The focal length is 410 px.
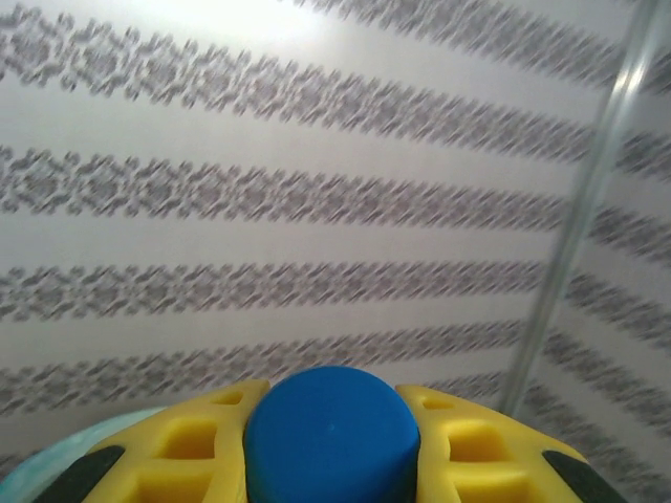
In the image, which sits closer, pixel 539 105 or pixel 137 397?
pixel 137 397

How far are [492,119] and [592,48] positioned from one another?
0.226m

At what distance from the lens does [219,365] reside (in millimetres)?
621

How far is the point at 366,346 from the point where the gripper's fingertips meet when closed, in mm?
653

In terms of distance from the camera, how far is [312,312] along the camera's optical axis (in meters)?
0.657

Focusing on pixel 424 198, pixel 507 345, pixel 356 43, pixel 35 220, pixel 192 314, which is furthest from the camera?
pixel 507 345

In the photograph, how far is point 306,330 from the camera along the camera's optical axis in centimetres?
66.5

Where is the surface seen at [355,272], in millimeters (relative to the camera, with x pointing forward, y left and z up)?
(663, -44, -29)

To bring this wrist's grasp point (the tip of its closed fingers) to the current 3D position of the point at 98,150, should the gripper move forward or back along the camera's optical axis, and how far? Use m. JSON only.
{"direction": "forward", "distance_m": 0.361}

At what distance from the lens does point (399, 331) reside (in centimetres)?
75.2

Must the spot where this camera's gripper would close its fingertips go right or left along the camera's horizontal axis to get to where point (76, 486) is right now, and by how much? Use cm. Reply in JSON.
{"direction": "left", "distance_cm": 3.5}

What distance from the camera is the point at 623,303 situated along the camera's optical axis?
73.8 centimetres

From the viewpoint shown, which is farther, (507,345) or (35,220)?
(507,345)

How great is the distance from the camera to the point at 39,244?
0.464 metres

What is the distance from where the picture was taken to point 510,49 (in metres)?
0.626

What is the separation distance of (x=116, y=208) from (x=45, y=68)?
0.510 ft

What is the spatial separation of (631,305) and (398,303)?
0.416m

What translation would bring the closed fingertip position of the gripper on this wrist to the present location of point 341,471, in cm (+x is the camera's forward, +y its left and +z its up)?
(-2.6, -0.1, -0.1)

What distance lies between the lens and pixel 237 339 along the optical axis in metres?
0.618

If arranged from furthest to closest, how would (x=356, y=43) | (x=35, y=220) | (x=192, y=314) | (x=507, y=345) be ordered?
(x=507, y=345)
(x=192, y=314)
(x=356, y=43)
(x=35, y=220)

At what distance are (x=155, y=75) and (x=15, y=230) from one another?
230 millimetres

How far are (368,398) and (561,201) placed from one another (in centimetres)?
86.1

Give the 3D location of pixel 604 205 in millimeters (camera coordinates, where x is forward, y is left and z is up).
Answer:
(766, -518, 92)

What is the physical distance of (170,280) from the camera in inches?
21.36

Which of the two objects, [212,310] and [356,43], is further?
[212,310]

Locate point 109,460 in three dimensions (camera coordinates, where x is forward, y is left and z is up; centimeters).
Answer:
(6.0, 3.2, -3.0)

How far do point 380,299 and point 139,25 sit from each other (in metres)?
0.507
